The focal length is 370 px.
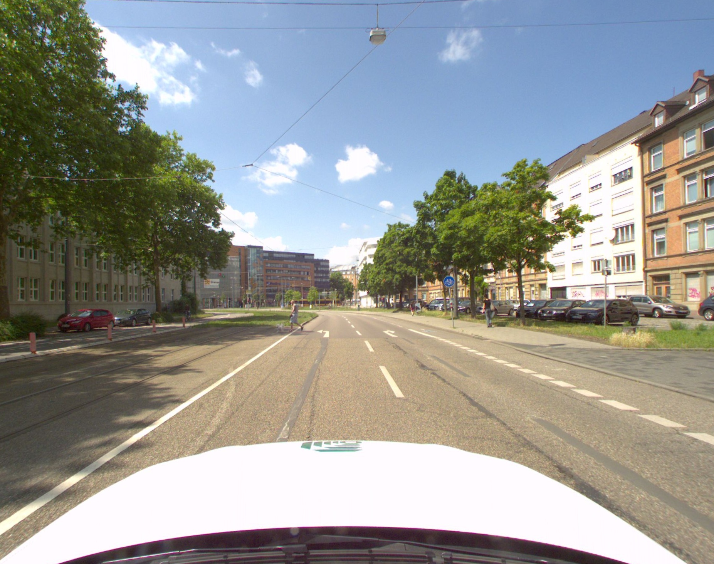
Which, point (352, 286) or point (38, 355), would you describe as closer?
point (38, 355)

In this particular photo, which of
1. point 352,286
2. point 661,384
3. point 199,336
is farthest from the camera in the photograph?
point 352,286

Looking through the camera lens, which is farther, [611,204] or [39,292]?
[611,204]

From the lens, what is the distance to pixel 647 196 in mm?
33998

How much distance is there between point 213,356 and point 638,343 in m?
13.2

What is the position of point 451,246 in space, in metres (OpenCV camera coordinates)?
(6.48, -2.41, 26.97)

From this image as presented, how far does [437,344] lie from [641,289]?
30.1 meters

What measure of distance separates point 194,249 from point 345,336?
95.4ft

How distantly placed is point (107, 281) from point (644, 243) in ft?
175

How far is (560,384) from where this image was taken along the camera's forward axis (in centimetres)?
735

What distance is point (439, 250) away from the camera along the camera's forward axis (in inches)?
1032

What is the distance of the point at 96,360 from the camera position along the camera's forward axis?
32.8 ft

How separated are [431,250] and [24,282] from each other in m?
33.5

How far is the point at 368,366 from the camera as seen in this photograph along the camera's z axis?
354 inches

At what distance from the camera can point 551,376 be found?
819 centimetres

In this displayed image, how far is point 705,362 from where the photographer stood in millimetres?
9853

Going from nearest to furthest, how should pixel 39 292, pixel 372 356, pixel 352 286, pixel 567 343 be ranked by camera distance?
1. pixel 372 356
2. pixel 567 343
3. pixel 39 292
4. pixel 352 286

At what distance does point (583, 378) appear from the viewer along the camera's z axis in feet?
26.3

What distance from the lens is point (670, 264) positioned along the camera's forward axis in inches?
1250

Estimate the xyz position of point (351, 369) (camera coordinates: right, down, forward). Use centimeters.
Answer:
(-16, 201, 858)

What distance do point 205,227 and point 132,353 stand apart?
25.7 m

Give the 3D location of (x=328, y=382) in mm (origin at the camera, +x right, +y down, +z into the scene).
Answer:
(-598, 1958, 7261)
